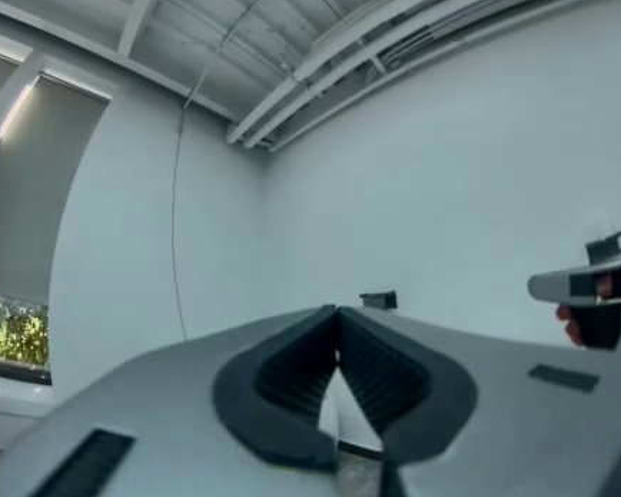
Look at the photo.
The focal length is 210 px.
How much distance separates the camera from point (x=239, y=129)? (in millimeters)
Around 1861 mm.
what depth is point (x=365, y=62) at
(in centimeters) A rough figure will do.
148 cm from the camera.
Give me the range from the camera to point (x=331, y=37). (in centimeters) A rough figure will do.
Its depth is about 116 cm.
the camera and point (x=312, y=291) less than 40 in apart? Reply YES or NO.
NO
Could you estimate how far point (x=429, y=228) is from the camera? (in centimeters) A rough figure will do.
The camera is 106 cm from point (x=429, y=228).
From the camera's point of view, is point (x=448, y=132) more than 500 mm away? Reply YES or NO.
YES
